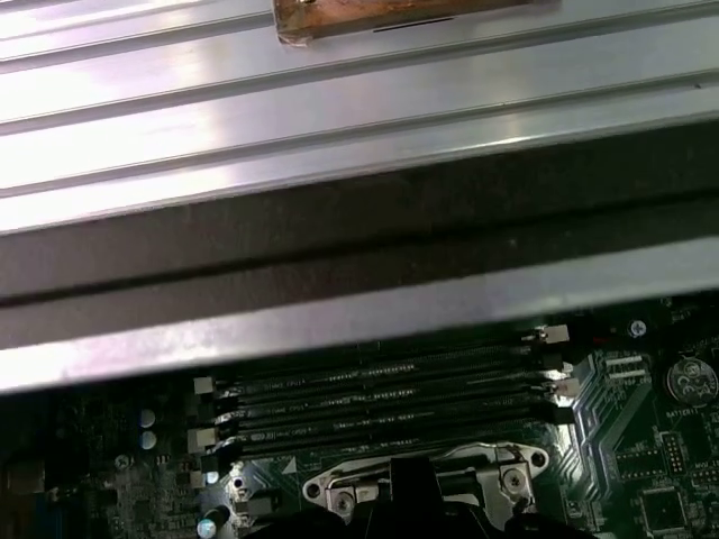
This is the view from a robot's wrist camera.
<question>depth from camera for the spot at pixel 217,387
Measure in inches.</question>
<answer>About 7.2 in.</answer>
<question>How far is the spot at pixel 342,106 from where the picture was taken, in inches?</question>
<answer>Roughly 9.3 in.</answer>
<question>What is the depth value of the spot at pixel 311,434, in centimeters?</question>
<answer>Close to 18.9 cm.</answer>
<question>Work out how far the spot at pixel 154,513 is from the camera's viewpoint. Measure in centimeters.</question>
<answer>I'd estimate 18.9 cm.</answer>
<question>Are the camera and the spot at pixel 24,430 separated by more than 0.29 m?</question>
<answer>no</answer>
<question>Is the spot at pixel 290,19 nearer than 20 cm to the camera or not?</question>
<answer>no</answer>
